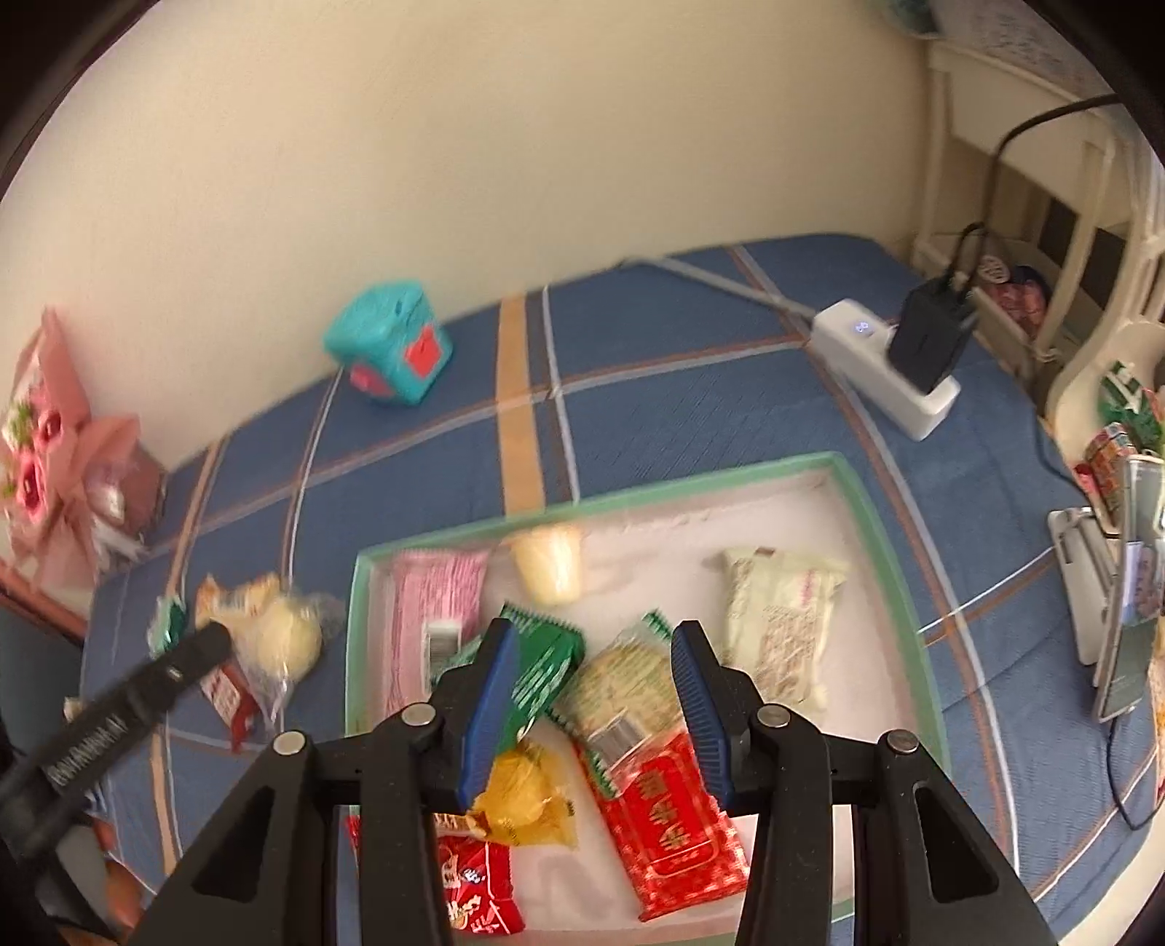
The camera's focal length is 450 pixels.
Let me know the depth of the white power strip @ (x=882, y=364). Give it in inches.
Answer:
9.5 in
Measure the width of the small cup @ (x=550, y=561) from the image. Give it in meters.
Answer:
0.033 m
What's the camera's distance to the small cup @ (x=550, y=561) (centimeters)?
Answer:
22.2 cm
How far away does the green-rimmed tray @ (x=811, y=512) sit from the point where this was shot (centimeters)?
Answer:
23.1 cm
